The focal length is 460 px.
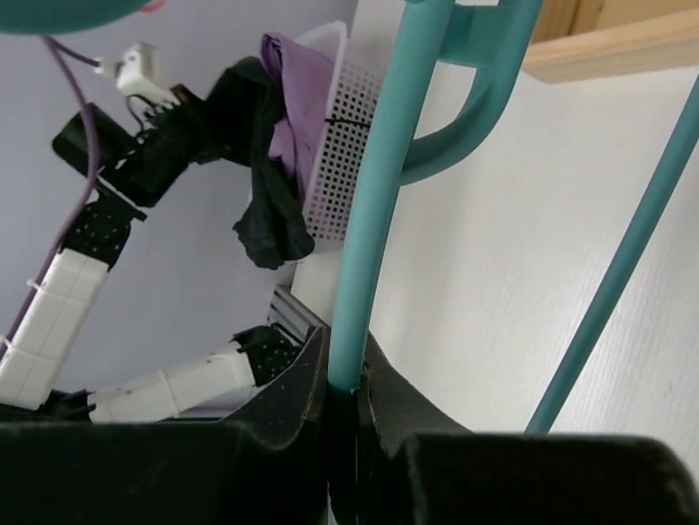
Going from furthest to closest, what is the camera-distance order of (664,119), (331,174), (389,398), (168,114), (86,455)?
(331,174)
(168,114)
(664,119)
(389,398)
(86,455)

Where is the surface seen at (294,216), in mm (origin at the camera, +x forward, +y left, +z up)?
(575, 68, 57)

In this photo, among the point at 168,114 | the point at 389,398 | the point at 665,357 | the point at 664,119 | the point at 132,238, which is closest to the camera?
the point at 389,398

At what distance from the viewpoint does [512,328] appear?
0.431 metres

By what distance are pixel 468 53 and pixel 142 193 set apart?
51.6 centimetres

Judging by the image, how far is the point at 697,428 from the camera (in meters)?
0.292

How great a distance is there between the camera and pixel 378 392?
90mm

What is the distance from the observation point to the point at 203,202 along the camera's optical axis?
85.7 cm

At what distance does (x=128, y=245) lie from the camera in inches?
32.08

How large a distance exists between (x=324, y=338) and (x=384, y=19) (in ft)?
2.410

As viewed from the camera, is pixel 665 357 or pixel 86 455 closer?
pixel 86 455

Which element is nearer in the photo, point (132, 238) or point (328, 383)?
point (328, 383)

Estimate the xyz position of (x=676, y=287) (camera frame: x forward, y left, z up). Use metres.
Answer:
(0.315, -0.230, -0.018)

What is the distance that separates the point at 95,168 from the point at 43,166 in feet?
1.056

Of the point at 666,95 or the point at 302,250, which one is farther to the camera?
the point at 302,250

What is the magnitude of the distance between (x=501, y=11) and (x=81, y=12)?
66 millimetres

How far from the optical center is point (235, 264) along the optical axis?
36.00 inches

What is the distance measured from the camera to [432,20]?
74 millimetres

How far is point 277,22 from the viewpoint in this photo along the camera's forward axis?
846mm

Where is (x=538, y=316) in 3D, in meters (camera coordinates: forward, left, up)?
(0.409, -0.171, -0.049)

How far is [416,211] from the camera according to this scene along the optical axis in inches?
23.14

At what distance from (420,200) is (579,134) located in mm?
218

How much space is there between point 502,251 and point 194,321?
2.144 ft
